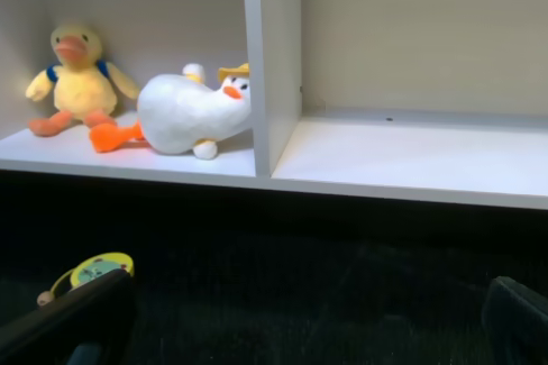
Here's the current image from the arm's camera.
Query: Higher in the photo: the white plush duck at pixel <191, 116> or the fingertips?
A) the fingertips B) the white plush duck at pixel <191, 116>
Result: B
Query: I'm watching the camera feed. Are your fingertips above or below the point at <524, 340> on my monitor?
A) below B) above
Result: B
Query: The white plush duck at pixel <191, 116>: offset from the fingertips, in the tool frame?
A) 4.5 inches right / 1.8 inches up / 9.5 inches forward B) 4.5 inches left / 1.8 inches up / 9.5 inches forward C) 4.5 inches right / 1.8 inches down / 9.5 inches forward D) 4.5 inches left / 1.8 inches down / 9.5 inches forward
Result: D
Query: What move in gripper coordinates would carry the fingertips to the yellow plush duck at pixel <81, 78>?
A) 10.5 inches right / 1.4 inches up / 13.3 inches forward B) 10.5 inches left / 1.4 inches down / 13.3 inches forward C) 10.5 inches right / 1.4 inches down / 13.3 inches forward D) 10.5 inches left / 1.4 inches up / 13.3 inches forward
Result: B
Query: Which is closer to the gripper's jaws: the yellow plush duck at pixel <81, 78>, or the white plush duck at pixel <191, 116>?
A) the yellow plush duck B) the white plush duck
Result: B
